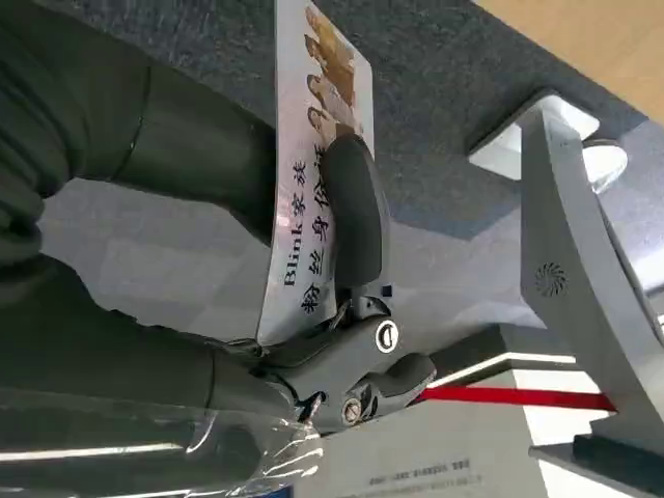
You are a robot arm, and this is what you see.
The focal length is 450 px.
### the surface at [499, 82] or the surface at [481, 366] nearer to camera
the surface at [499, 82]

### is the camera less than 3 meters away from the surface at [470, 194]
yes

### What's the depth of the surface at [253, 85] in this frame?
1.21 meters

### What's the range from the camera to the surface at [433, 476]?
2.95 meters

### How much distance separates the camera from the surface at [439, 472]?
2.93 meters

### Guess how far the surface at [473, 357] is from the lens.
3.07 meters

